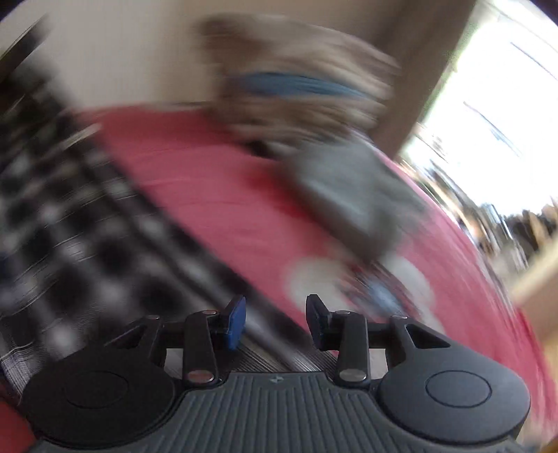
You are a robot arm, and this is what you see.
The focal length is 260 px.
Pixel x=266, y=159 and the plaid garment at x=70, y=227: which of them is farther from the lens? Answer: pixel x=266, y=159
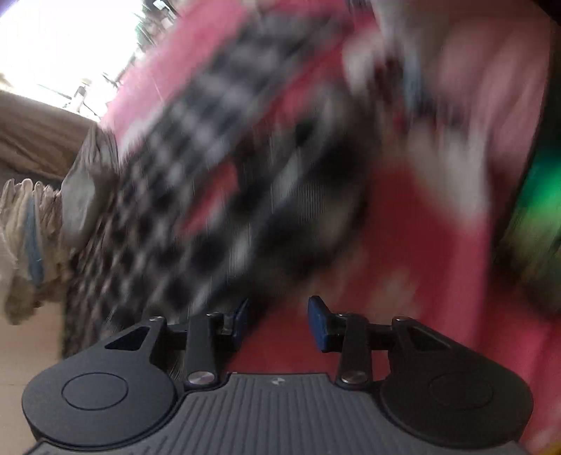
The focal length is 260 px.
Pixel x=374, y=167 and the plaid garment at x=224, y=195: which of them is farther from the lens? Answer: plaid garment at x=224, y=195
